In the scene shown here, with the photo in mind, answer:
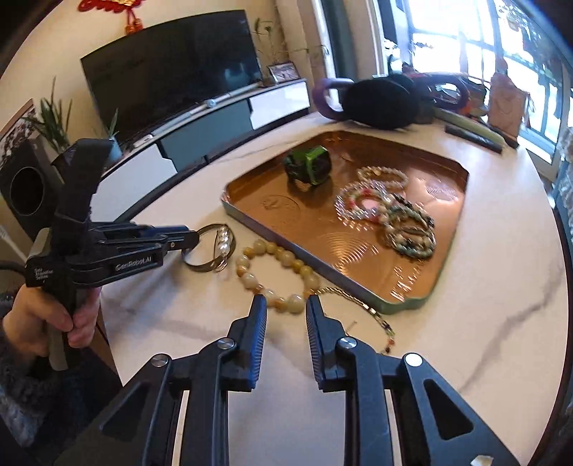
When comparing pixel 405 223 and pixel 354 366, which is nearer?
pixel 354 366

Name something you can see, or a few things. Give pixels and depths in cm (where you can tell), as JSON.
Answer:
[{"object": "thin chain", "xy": [362, 308]}, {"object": "yellow jade bead bracelet", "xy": [276, 276]}, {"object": "copper tray", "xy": [412, 305], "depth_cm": 13.3}, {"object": "dark flat case", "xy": [476, 138]}, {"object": "black bag", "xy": [383, 104], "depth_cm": 31.1}]

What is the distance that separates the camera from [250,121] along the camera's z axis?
1229 millimetres

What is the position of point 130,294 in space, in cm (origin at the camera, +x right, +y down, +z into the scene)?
(-17.3, 5.7, 19.9)

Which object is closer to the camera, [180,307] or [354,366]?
[354,366]

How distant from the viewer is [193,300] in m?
0.18

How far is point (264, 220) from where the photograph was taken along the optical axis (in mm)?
235

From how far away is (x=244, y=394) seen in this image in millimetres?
120

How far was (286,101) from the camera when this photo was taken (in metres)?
1.34

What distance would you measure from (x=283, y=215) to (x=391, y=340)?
0.16 m

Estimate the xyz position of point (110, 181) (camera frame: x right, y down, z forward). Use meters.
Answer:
(-0.840, -0.299, 0.777)

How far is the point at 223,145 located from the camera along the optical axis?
1190 mm

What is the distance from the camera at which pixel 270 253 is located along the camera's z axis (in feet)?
0.65

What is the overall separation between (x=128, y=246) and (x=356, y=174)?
0.27 metres

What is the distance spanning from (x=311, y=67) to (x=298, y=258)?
181.3 cm

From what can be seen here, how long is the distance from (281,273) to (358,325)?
0.253 feet

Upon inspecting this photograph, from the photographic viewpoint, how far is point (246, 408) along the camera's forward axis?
0.372 ft

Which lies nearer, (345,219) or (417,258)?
(417,258)
